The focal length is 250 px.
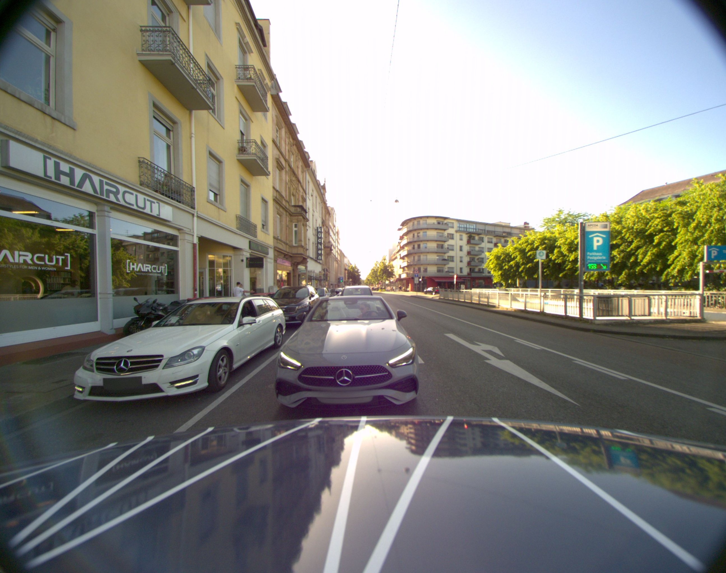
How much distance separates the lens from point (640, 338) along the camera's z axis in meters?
7.68

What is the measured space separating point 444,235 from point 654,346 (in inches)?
2301

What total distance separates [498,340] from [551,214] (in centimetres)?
4550

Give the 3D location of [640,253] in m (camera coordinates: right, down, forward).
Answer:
(19.49, -2.53, 17.99)

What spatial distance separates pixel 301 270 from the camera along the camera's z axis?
25.9 meters

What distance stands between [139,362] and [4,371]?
4.01 metres

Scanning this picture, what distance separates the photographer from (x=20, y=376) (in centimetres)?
470

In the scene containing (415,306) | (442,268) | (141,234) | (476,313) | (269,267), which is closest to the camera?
(141,234)

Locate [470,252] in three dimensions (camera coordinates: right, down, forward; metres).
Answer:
(27.06, -9.38, 64.92)

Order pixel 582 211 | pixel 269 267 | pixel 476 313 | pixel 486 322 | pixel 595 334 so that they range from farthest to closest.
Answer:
pixel 582 211 > pixel 269 267 > pixel 476 313 > pixel 486 322 > pixel 595 334

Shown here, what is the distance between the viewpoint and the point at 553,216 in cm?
4148

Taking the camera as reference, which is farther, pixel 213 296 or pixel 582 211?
pixel 582 211

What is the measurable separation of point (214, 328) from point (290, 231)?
2035 cm

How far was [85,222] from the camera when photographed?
653 centimetres

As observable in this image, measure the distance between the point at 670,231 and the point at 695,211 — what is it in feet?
6.23

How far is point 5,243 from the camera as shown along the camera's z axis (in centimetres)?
851

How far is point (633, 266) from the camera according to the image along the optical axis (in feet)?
61.7

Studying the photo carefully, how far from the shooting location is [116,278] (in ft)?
107

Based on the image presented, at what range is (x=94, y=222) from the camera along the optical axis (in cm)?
657

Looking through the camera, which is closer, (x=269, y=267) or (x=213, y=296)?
(x=213, y=296)

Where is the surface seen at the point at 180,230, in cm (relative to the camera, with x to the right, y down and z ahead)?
(-679, -218, 941)

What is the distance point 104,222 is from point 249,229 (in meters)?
8.41

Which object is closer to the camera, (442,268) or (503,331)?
(503,331)
